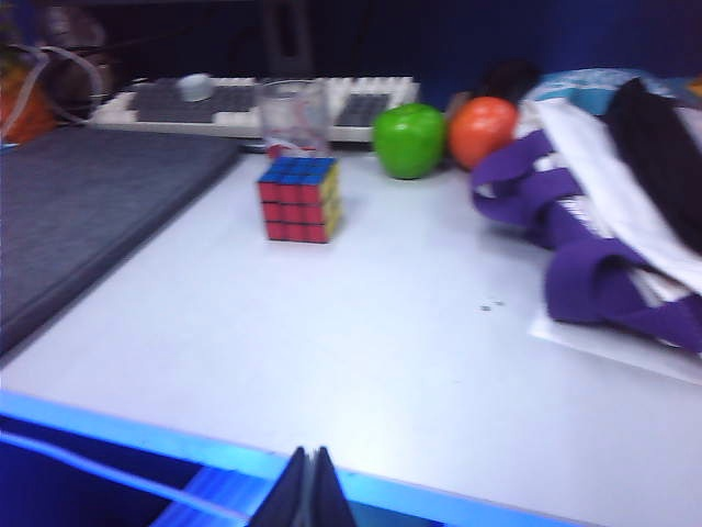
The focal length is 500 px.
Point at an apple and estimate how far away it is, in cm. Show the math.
Pixel: (410, 131)
Edge pixels: (409, 103), (409, 178)
Size in the image = 178 − 103 = 75 px
True size ≈ 7.7 cm
Distance from the camera = focal length × true size ÷ size in the image = 500 × 7.7 ÷ 75 = 51.3 cm
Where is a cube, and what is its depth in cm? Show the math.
Pixel: (298, 189)
Edge pixels: (299, 158), (299, 240)
Size in the image = 240 − 158 = 82 px
True size ≈ 7.4 cm
Distance from the camera = focal length × true size ÷ size in the image = 500 × 7.4 ÷ 82 = 45.1 cm
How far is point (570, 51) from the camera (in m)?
0.642
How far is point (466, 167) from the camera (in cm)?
53.5
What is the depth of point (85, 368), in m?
0.321
